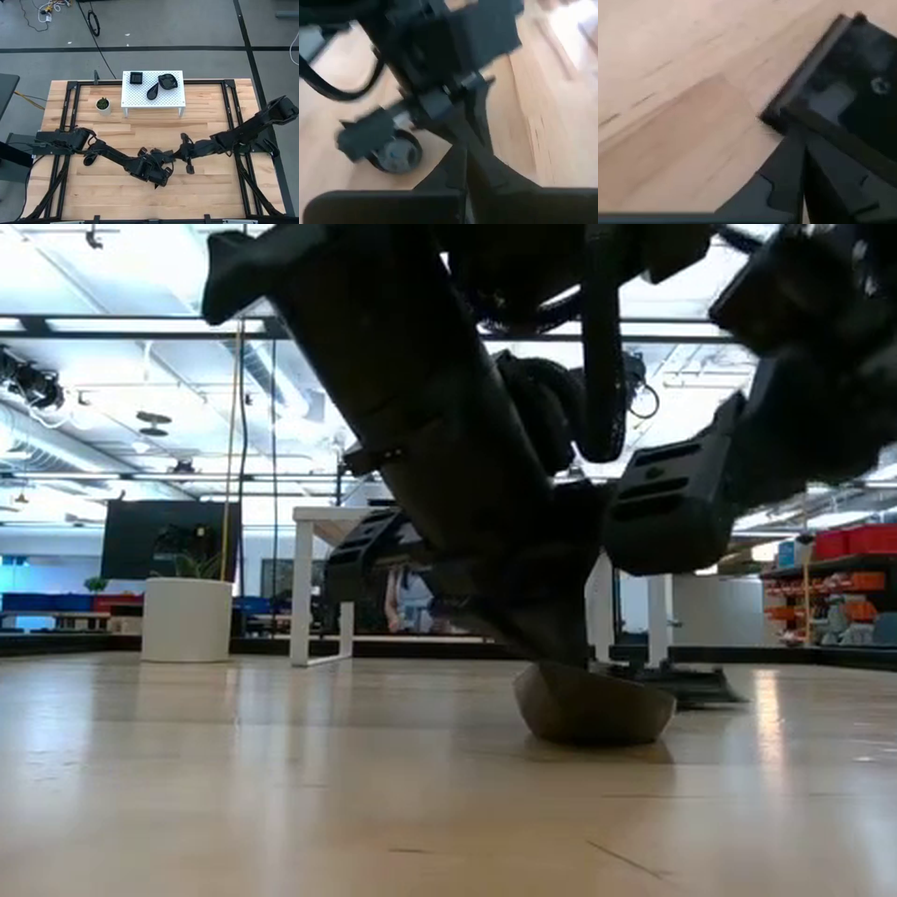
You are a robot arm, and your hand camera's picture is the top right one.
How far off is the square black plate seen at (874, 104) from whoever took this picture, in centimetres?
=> Around 11.8 cm
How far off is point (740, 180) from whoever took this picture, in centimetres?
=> Around 12.0 cm
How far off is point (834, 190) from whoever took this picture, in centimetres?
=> Around 6.8 cm
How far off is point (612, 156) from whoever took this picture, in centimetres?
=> Around 12.6 cm
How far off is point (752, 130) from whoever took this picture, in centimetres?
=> Around 12.7 cm
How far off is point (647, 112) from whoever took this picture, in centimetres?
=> Around 13.2 cm
